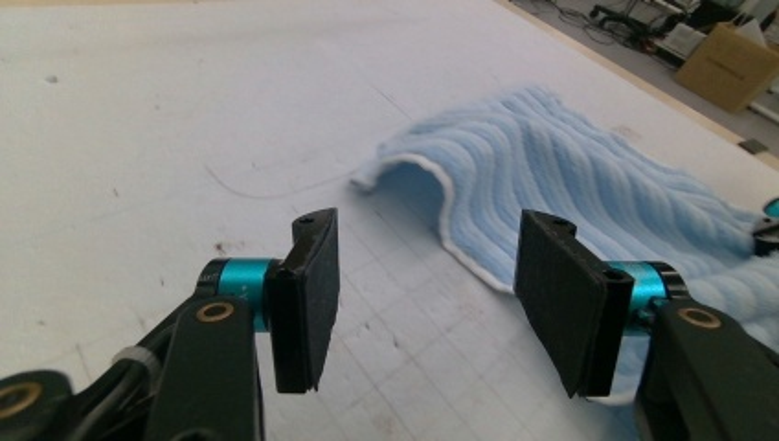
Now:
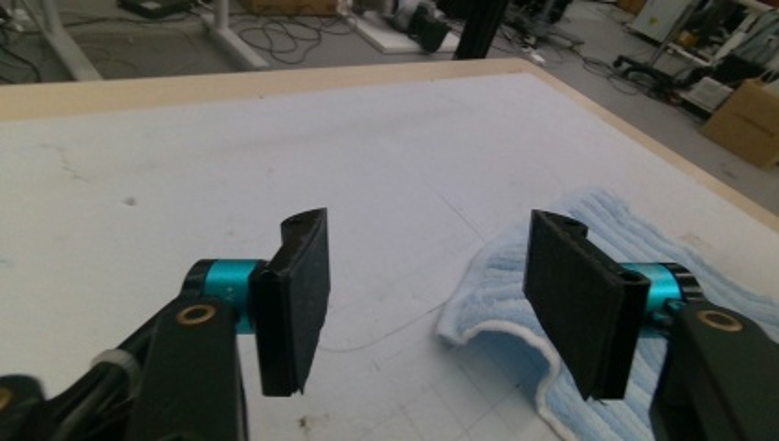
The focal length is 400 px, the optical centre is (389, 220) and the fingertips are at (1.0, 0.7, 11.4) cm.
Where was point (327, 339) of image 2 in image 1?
[250, 190]
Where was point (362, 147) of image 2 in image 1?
[299, 47]
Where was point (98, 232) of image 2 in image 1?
[19, 102]
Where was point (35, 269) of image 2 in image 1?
out of view
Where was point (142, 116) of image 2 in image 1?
[65, 11]
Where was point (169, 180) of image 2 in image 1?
[94, 64]
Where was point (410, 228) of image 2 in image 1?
[340, 110]
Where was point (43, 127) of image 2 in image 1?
out of view
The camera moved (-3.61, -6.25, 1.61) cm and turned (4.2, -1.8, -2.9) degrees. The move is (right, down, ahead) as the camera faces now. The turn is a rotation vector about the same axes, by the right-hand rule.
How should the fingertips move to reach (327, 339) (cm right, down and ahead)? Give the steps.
In image 1: (250, 190)
Lens distortion: small
With the camera's turn undone = (250, 190) rotated by (-4.2, 1.8, 2.9) degrees = (265, 213)
Shift in y = 213 − 339 = -126 px
Pixels from centre = 213 − 220 = -7 px
Depth = (focal length × move down − pixels from centre × move ahead) / shift = (400 × (-6.25) − (-7) × 1.61) / (-126) = (-2500 − (-11.27)) / (-126) = -2488.73 / (-126) = 19.8 cm
Right of the camera = (x − centre x) × depth / focal length = (327 − 389) × 19.8 / 400 = -3.1 cm
Down from the camera = (y − centre y) × depth / focal length = (339 − 220) × 19.8 / 400 = 5.9 cm
From the fingertips = (right, down, depth) − fingertips = (-3.1, 5.9, 19.8) − (1.0, 0.7, 11.4) = (-4.1, 5.2, 8.4) cm
If I closed now, would that point be between the fingertips? no
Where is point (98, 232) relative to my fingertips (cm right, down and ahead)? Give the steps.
In image 1: (19, 102)
Lens distortion: small
With the camera's turn undone = (19, 102) rotated by (-4.2, 1.8, 2.9) degrees = (54, 119)
Shift in y = 119 − 232 = -113 px
Pixels from centre = 119 − 220 = -101 px
Depth = (focal length × move down − pixels from centre × move ahead) / shift = (400 × (-6.25) − (-101) × 1.61) / (-113) = (-2500 − (-162.61)) / (-113) = -2337.39 / (-113) = 20.7 cm
Right of the camera ≈ -15.3 cm
Down from the camera ≈ 0.6 cm
From the fingertips = (right, down, depth) − fingertips = (-15.3, 0.6, 20.7) − (1.0, 0.7, 11.4) = (-16.3, -0.1, 9.3) cm
If I closed now, would that point be between the fingertips? no
